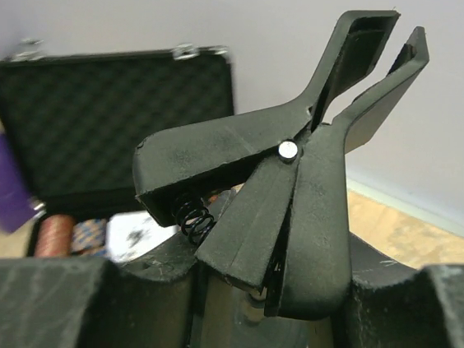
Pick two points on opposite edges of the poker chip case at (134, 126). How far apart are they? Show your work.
Real span ≈ 30.2 cm
Edges: (14, 157), (233, 102)
Apparent span = √((233 - 14)² + (157 - 102)²) = 226 px
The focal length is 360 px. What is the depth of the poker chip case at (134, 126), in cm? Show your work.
Distance from the camera = focal length · real span / apparent span = 360 · 30.2 / 226 = 48.1 cm
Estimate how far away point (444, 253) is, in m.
0.54
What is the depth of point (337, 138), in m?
0.10
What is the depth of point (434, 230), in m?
0.57
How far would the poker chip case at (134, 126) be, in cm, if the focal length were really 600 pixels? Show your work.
Distance from the camera = focal length · real span / apparent span = 600 · 30.2 / 226 = 80.2 cm
